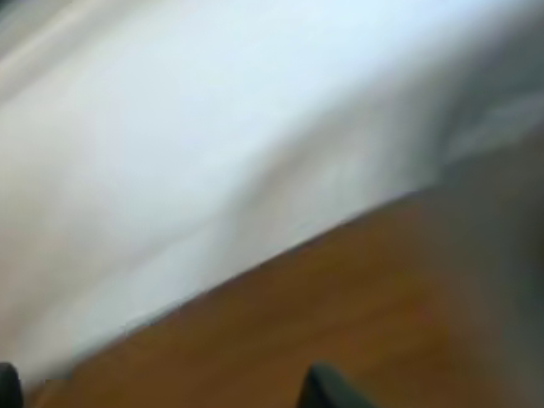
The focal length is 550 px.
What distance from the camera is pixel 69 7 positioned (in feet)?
1.062

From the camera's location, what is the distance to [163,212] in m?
0.502

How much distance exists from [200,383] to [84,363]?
181 millimetres

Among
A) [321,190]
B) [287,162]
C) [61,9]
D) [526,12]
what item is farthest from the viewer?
[321,190]

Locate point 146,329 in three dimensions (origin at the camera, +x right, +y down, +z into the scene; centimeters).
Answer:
(-15.5, 15.6, 66.0)

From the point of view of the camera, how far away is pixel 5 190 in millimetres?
408

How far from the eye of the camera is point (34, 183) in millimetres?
414

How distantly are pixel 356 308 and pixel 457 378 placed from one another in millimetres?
109

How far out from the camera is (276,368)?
0.571 meters

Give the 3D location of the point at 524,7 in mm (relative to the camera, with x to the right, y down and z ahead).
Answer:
(188, -149, 445)

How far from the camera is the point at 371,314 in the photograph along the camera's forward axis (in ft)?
1.824

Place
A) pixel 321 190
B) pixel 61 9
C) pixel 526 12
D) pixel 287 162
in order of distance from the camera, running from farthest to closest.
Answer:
pixel 321 190 → pixel 287 162 → pixel 526 12 → pixel 61 9

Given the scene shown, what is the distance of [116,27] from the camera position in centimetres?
33.4

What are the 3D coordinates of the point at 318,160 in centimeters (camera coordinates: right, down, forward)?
(4.0, -4.0, 51.9)

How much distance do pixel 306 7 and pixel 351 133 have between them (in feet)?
0.511

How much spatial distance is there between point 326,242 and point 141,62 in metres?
0.319

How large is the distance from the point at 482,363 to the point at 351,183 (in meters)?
0.197

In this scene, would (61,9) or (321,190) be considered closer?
(61,9)

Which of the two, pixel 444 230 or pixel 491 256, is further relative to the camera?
pixel 444 230

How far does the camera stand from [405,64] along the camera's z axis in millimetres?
459

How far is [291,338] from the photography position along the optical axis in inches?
22.82

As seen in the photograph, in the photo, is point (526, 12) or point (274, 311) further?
point (274, 311)

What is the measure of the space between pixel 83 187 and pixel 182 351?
10.62 inches
